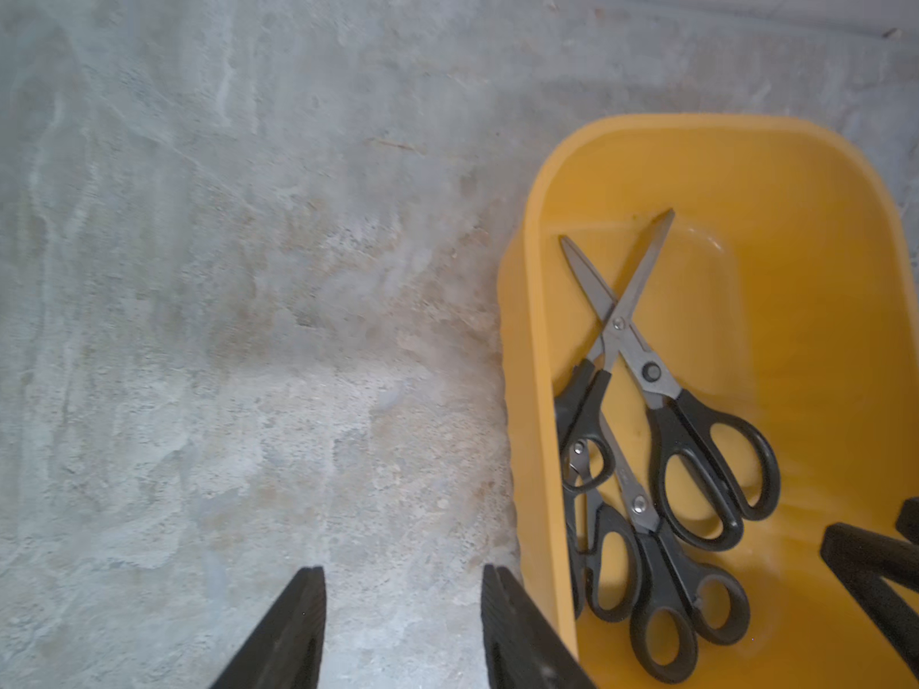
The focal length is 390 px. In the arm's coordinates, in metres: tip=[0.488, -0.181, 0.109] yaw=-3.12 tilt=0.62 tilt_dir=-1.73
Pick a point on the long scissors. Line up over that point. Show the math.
Long scissors: pixel (680, 420)
Going straight down, the gripper lands at: (384, 495)
Offset right in the picture ≈ 0.154 m
Offset up in the picture ≈ 0.034 m
Picture right, in the arm's axes = (cos(yaw), sin(yaw)) = (cos(-3.12), sin(-3.12)) = (-1.000, -0.022)
Picture up, in the arm's axes = (-sin(yaw), cos(yaw)) = (0.022, -1.000)
Move = offset right × picture right + offset up × picture up = 0.154 × (-1.000, -0.022) + 0.034 × (0.022, -1.000) = (-0.153, -0.037) m
Goal = tip + move = (0.488, -0.181) + (-0.153, -0.037) = (0.335, -0.218) m
Length of the move = √((-0.153)² + (-0.037)²) = 0.157 m
Lined up before moving (within 0.02 m)? 0.157 ≥ 0.02, so no
